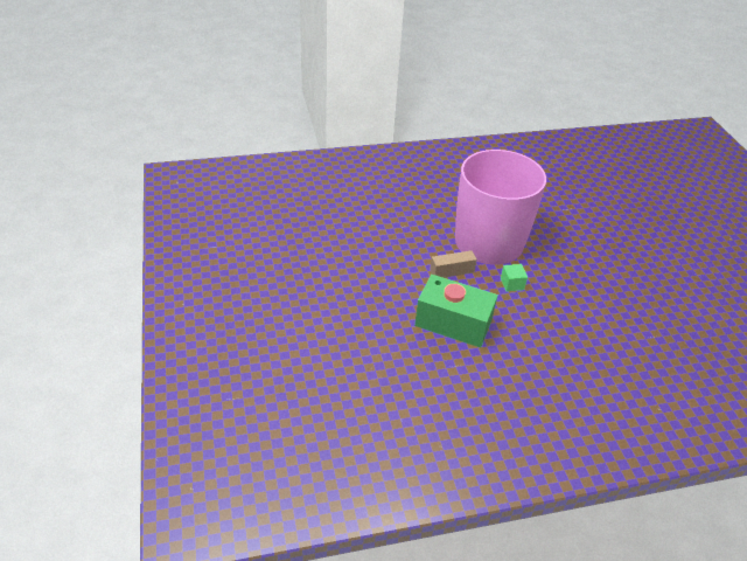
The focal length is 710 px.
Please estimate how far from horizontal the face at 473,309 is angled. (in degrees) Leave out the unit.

0

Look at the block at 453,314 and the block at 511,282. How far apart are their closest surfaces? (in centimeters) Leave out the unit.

6.2

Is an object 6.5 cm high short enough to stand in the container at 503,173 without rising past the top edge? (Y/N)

Y.

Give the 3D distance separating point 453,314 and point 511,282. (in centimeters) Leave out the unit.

13.0

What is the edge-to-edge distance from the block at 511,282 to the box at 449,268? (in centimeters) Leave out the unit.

3.8

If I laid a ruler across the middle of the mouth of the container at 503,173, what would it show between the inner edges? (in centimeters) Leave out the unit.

11.2

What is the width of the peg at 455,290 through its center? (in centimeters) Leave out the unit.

2.6

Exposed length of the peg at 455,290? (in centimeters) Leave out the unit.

0.8

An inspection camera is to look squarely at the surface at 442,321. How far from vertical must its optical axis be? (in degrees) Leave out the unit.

90

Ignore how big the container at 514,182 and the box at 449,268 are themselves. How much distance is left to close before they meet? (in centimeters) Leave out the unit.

0.9

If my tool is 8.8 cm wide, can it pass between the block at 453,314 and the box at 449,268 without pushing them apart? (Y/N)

N.

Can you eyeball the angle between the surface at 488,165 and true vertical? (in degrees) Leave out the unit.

1

